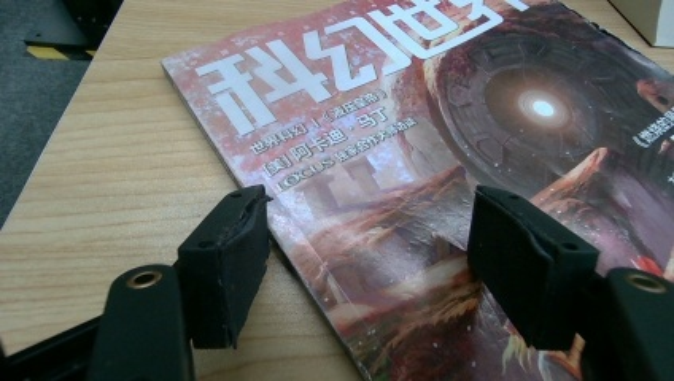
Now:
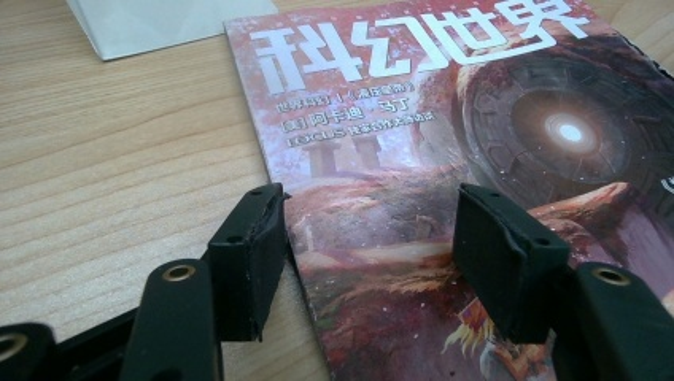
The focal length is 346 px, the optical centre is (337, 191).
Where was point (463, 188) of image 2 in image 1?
on the gripper
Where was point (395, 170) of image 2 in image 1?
moved
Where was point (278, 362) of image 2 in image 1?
out of view
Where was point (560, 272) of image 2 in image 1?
on the gripper
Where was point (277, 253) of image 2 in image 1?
on the gripper
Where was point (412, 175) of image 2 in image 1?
moved
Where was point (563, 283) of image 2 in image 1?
on the gripper
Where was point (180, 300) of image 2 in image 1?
on the gripper
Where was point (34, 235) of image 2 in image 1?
out of view
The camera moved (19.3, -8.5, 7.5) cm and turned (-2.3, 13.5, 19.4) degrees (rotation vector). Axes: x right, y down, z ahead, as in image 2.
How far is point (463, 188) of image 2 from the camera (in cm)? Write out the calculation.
Match in image 1: it moves with the camera, so can't triangulate
Depth by eye ≈ 9.3 cm
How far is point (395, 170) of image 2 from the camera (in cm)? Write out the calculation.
Match in image 1: it moved, so can't triangulate
Depth by eye ≈ 11.4 cm
